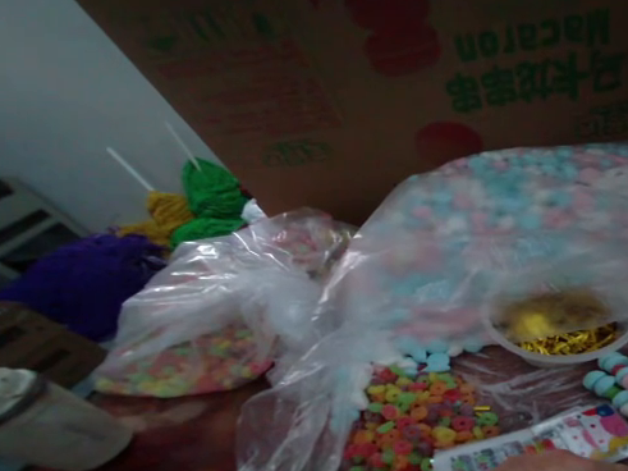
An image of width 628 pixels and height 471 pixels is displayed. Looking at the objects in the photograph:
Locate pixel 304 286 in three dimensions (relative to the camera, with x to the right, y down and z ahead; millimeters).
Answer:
(-12, 79, 534)

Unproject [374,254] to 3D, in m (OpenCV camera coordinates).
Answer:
(0.068, 0.027, 0.517)

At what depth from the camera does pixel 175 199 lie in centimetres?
224.4

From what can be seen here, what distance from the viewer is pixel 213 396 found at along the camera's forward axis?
538 millimetres

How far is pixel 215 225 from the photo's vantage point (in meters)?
2.124

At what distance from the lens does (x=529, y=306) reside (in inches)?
15.06

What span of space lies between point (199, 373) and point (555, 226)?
19.33 inches

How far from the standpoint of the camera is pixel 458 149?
0.626 meters

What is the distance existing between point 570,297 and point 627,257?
112mm

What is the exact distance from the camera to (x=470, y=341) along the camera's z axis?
43.1 centimetres

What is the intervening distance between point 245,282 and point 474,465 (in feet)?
1.125

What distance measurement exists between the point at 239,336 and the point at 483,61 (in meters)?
0.550

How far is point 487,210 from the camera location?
1.659 feet

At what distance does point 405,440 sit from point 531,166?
45.5cm

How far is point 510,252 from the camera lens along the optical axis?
1.531ft

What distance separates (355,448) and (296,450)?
77mm

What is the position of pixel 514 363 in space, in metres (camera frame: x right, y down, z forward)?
(0.200, 0.177, 0.386)

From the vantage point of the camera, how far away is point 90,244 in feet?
7.542
